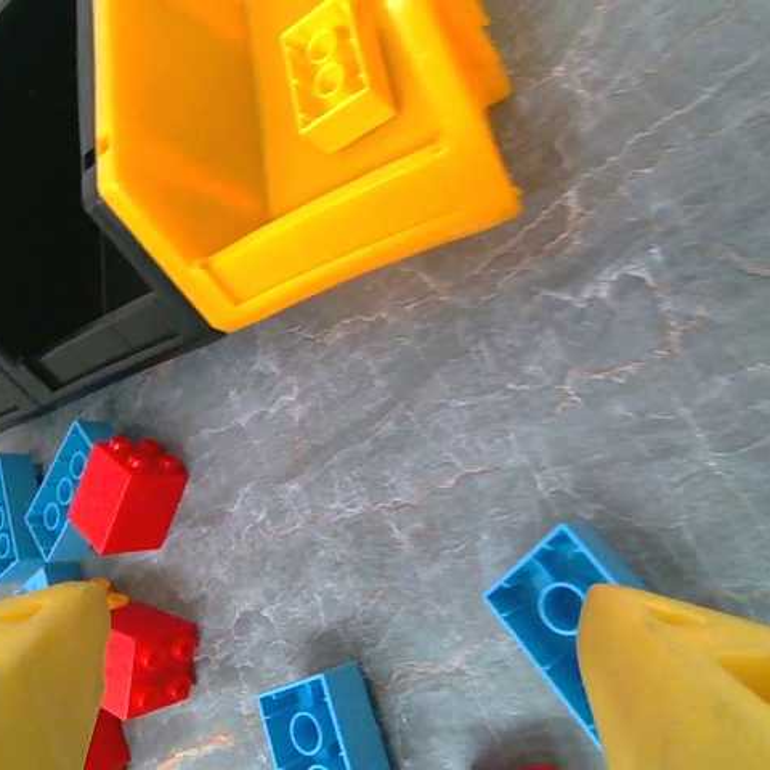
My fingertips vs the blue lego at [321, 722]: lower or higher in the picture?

Higher

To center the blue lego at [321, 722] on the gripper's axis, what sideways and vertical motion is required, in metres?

left by 0.007 and down by 0.115

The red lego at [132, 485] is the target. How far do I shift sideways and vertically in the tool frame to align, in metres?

left by 0.088 and down by 0.081

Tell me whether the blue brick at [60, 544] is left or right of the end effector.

left

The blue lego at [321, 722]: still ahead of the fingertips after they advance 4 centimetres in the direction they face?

Yes

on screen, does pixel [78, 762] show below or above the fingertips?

Below

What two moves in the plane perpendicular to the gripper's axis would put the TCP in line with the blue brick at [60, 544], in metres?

left by 0.135 and down by 0.128

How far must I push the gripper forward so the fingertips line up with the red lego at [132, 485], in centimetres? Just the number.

14.7

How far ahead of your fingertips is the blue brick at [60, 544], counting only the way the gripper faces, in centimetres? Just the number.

16.4

